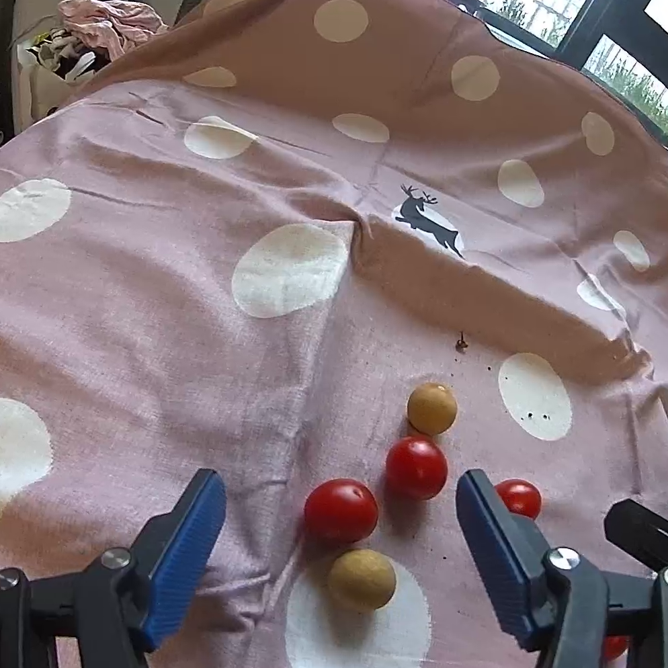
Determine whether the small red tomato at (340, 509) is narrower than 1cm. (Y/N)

N

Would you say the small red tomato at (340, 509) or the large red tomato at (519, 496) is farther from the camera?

the large red tomato

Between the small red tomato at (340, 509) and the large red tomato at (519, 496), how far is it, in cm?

~9.3cm

